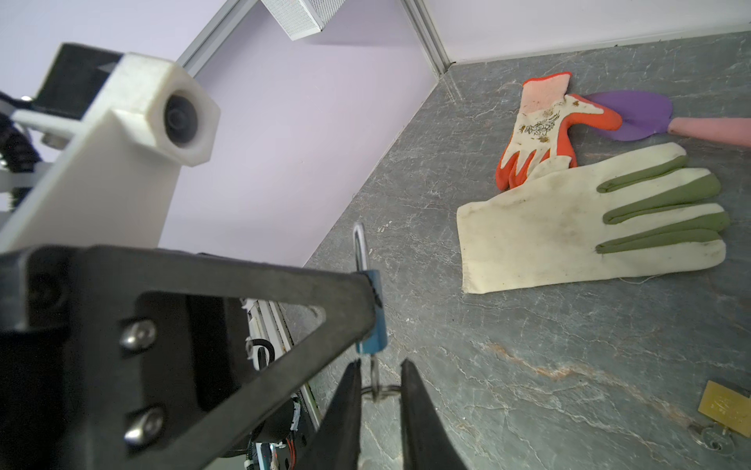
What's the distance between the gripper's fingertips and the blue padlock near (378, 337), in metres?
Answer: 0.020 metres
